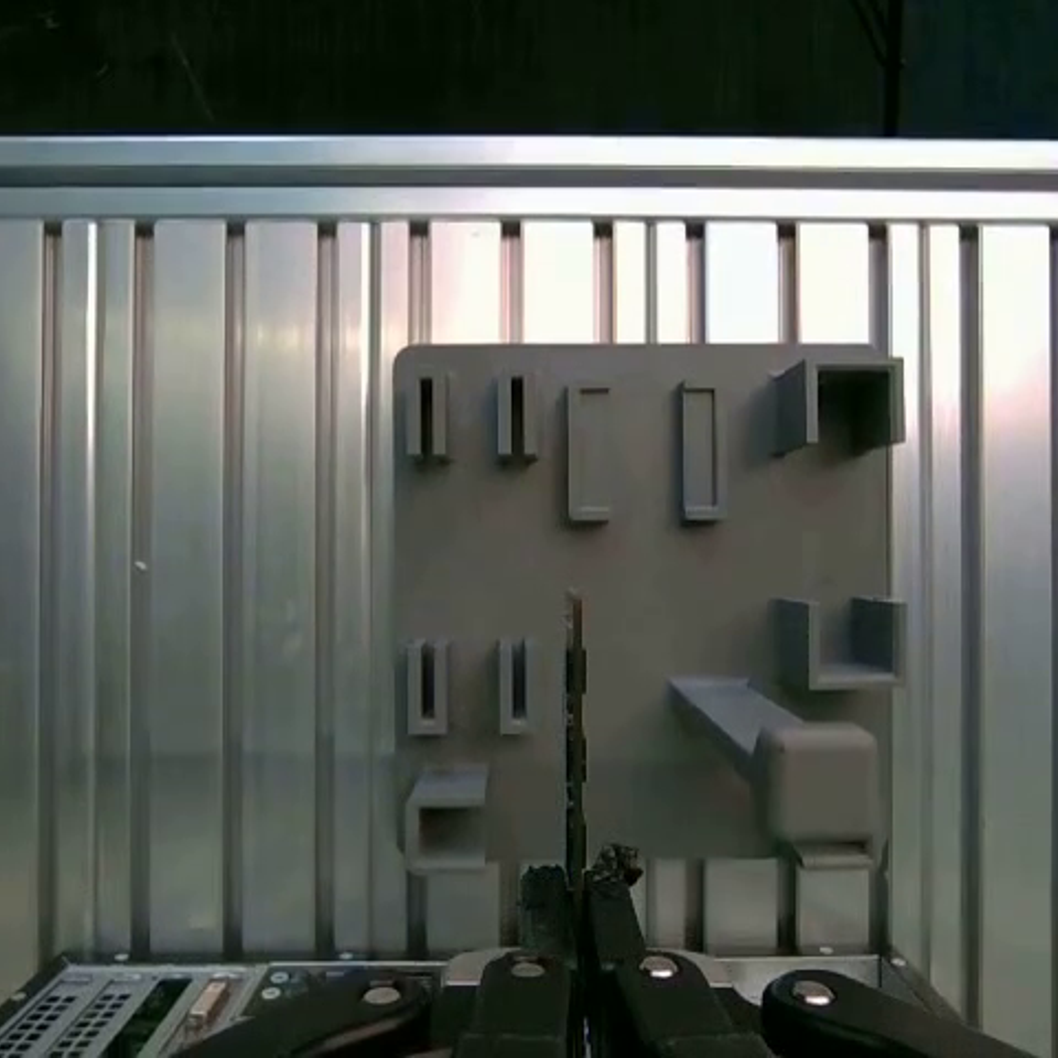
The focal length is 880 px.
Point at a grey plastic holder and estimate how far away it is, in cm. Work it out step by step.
Location: (444, 816)
Opposite edges: (446, 768), (446, 871)
Span in the image = 871 - 768 = 103 px
Real span ≈ 4.0 cm
Distance = focal length · real span / span in the image = 880 · 4.0 / 103 = 34.2 cm
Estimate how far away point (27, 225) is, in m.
0.370
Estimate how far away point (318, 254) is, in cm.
37.4
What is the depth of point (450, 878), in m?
0.368
